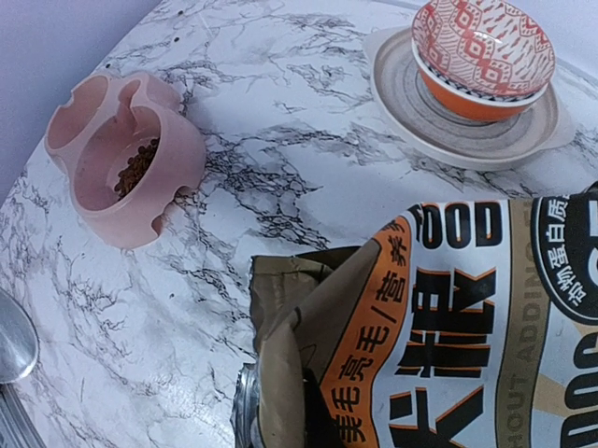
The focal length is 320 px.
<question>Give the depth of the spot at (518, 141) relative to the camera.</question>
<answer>~22.7 cm</answer>
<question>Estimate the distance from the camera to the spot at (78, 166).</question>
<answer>~30.2 cm</answer>
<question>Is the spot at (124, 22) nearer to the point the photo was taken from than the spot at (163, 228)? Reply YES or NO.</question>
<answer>NO</answer>
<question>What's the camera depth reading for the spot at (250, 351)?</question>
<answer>~23.6 cm</answer>
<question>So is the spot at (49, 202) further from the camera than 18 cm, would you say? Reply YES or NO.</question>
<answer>YES</answer>
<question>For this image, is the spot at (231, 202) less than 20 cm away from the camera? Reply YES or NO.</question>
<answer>NO</answer>
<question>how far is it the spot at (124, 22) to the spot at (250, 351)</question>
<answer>~65.4 cm</answer>
